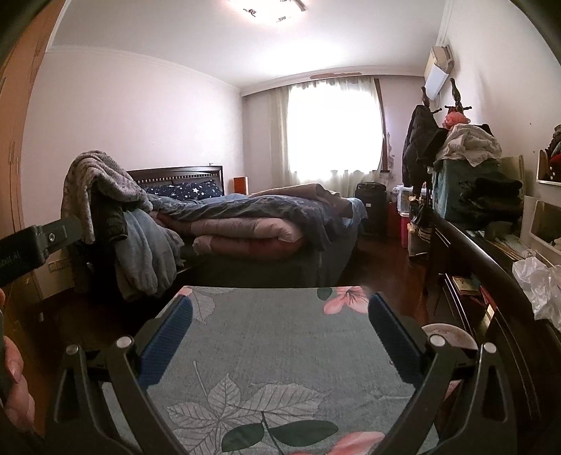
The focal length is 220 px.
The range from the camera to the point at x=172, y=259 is 89 centimeters.
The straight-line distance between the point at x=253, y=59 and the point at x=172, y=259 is 304 centimeters.
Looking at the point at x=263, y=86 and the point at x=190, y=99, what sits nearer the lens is the point at x=190, y=99.
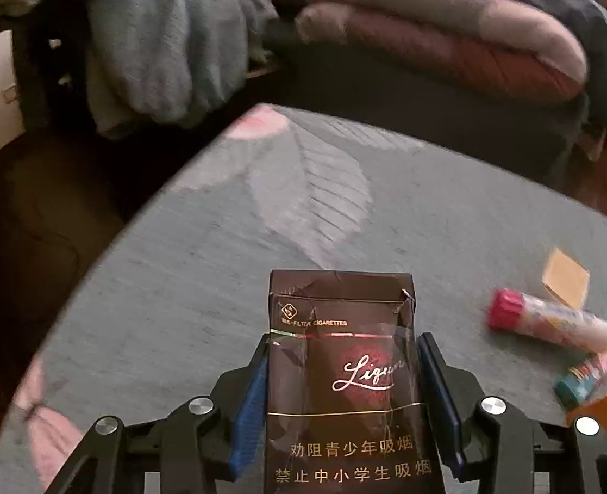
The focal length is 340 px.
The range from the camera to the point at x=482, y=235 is 22 centimeters.
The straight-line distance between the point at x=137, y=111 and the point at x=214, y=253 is 36 centimeters.
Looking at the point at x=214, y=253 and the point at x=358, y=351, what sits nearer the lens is the point at x=358, y=351.
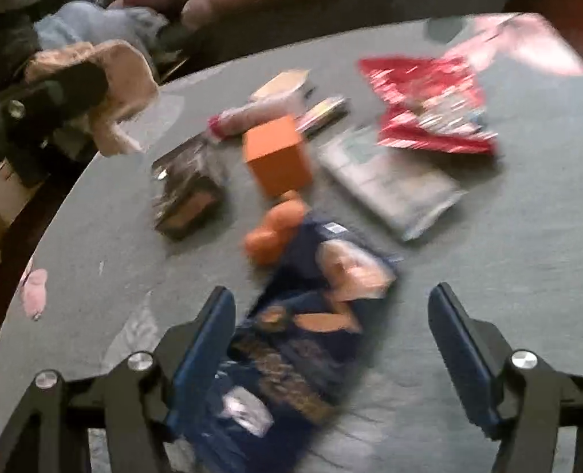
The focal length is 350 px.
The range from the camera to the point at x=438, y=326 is 11 centimeters.
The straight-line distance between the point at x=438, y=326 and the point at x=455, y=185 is 11 centimeters.
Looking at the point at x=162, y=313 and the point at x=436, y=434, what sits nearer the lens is the point at x=436, y=434.
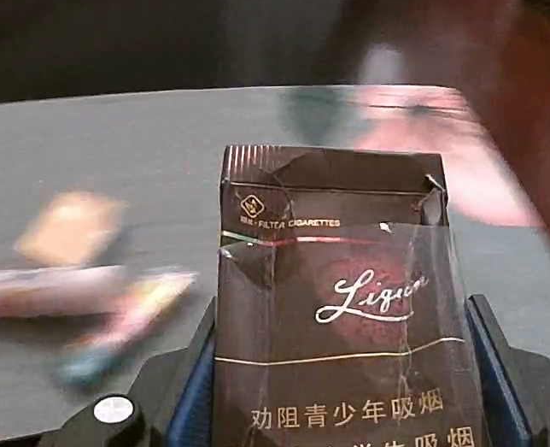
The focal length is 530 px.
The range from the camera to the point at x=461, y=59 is 147 centimeters.
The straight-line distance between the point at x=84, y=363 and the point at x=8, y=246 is 10 centimeters.
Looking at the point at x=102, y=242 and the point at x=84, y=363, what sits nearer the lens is the point at x=84, y=363.
